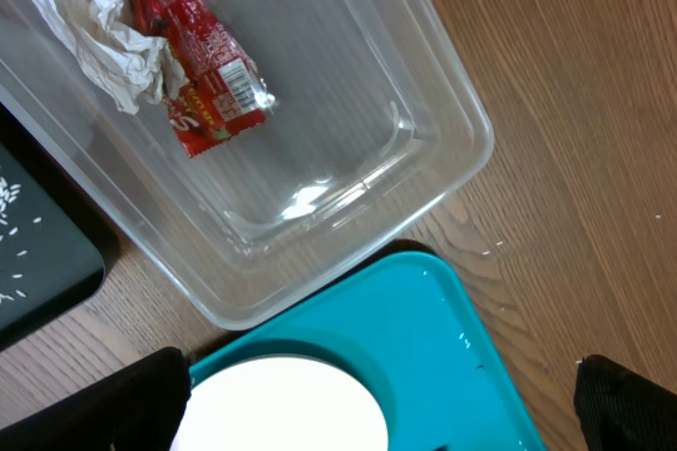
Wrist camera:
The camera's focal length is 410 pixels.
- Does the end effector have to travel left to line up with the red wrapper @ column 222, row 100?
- Yes
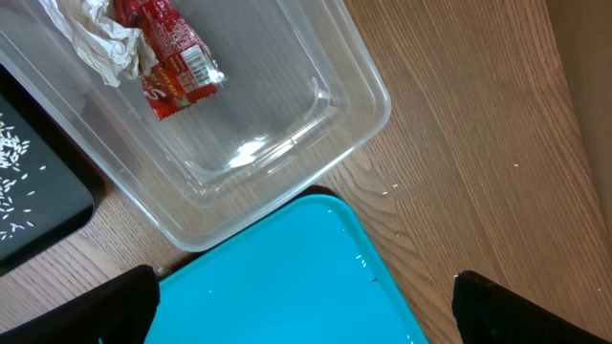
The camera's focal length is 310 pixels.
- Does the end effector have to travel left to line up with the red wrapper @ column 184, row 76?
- Yes
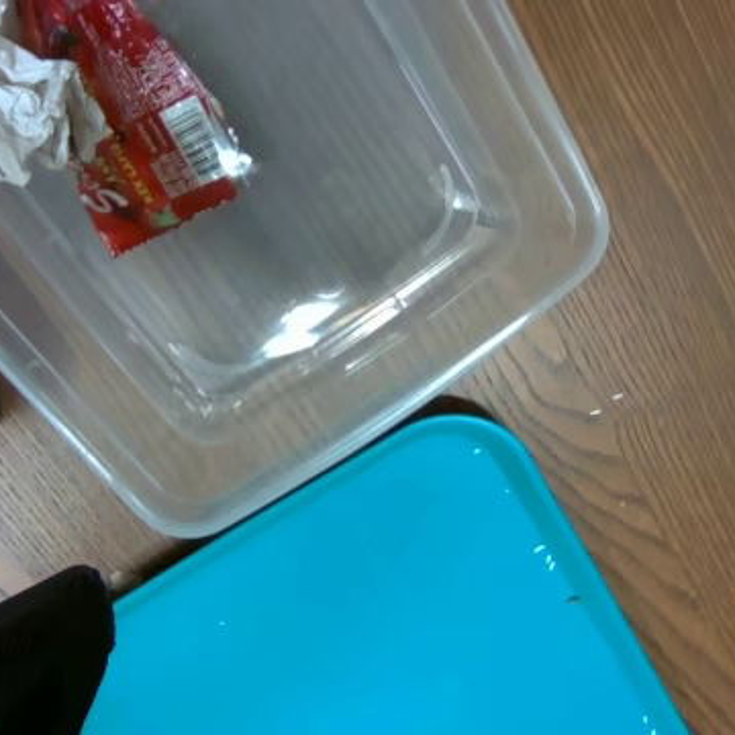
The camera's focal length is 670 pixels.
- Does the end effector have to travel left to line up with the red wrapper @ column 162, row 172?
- Yes
